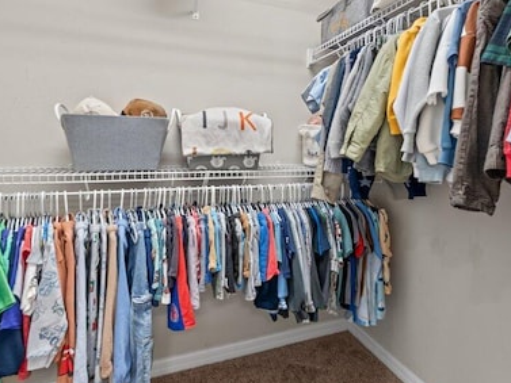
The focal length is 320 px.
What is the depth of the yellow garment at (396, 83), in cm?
104.9
